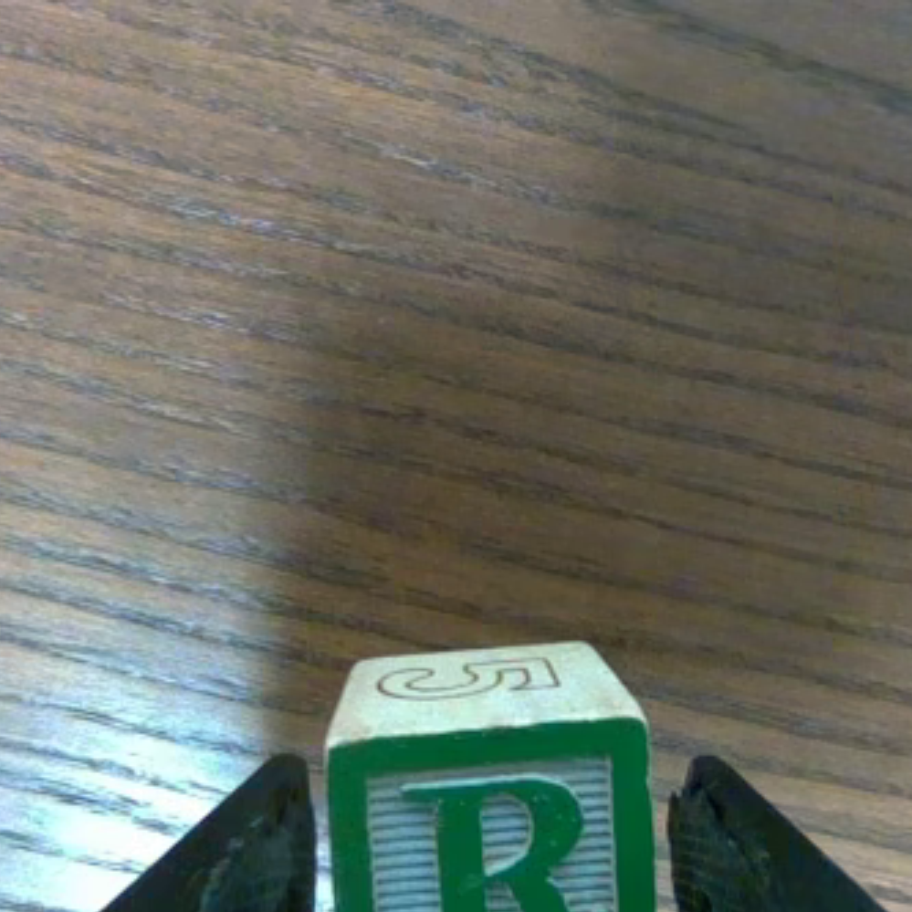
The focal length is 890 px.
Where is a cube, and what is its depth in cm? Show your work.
Pixel: (491, 798)
Edge pixels: (328, 820), (649, 812)
Span in pixels = sqrt((649 - 328)^2 + (820 - 812)^2) = 321 px
Actual span ≈ 2.9 cm
Distance = focal length * actual span / span in pixels = 890 * 2.9 / 321 = 8.0 cm
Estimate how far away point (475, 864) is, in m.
0.080
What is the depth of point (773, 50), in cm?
11.0
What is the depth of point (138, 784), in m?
0.109
